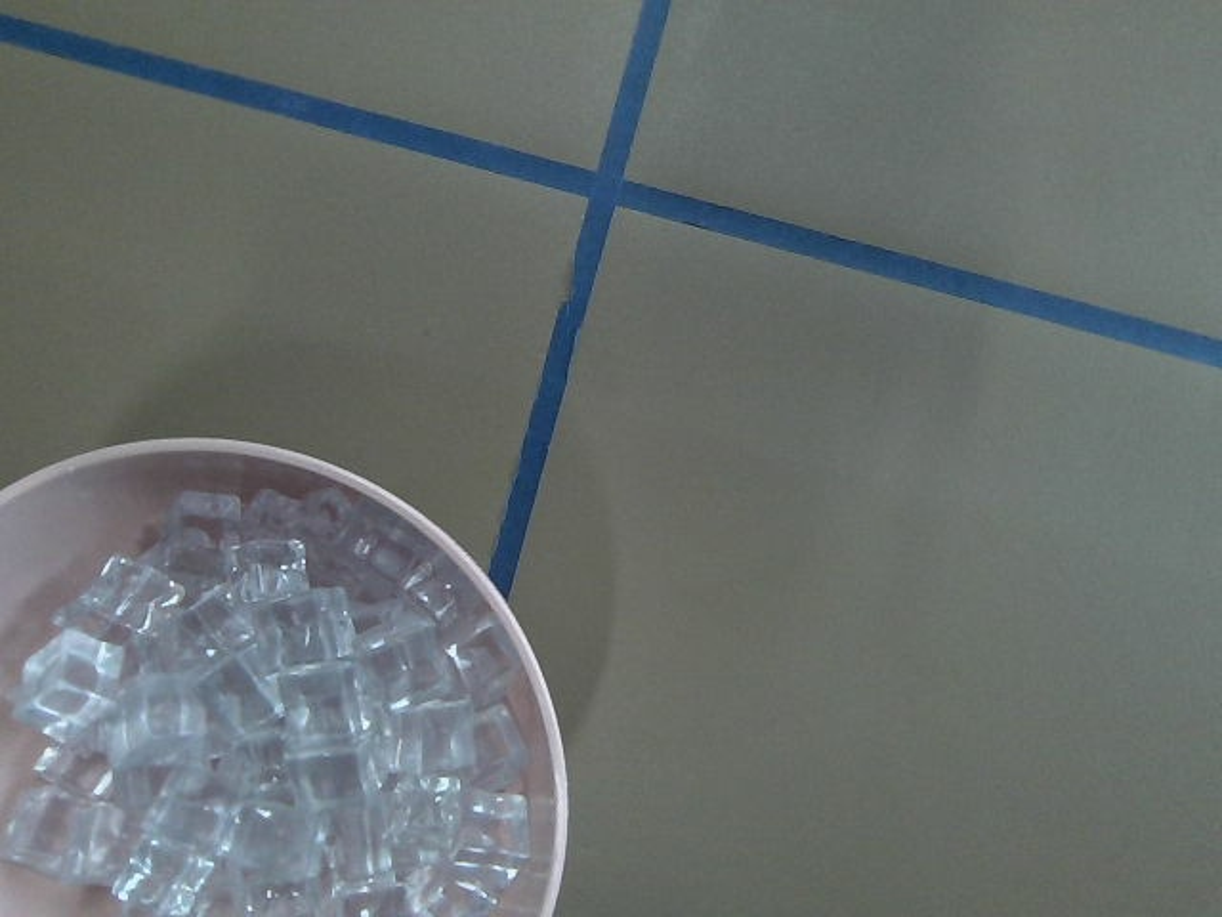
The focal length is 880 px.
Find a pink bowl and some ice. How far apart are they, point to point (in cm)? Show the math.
Pink bowl: at (83, 511), depth ≈ 26.5 cm
Ice: at (69, 679), depth ≈ 26.3 cm
Difference across the image ≈ 5.0 cm
Depth difference = 26.5 - 26.3 = 0.2 cm
Straight-line distance = √(difference across the image² + depth difference²) = √(5.0² + 0.2²) = 5.0 cm
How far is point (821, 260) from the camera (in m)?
0.331
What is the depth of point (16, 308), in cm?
33.2
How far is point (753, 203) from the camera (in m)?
0.331
